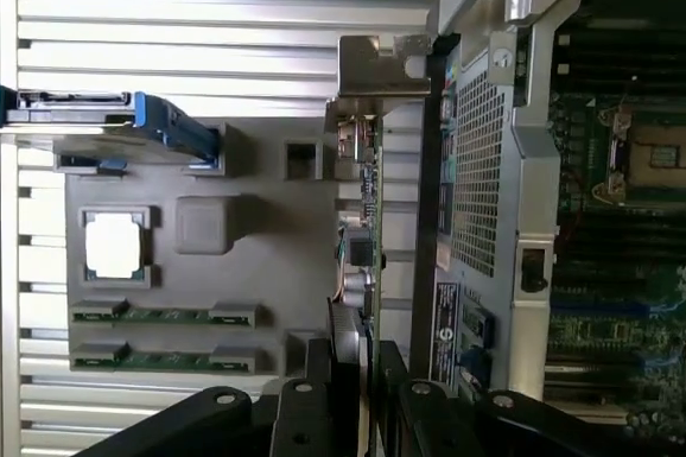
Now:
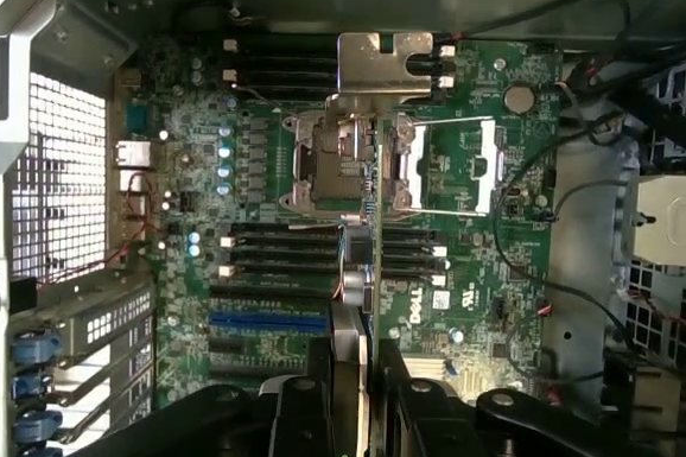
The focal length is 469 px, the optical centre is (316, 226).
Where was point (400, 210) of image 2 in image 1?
out of view
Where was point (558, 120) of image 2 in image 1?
out of view
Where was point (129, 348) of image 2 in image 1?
hidden
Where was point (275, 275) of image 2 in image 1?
[583, 262]
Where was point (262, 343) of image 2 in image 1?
[567, 328]
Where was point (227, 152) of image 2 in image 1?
hidden
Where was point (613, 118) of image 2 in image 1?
out of view
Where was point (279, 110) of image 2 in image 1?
[593, 104]
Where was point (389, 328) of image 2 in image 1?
out of view
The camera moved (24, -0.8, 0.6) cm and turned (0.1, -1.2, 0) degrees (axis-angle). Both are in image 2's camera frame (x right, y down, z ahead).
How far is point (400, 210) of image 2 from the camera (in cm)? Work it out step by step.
Same point in image 1: out of view, so can't triangulate
Depth ≈ 32.8 cm
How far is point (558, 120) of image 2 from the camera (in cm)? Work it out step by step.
Same point in image 1: out of view, so can't triangulate
Depth ≈ 32.3 cm
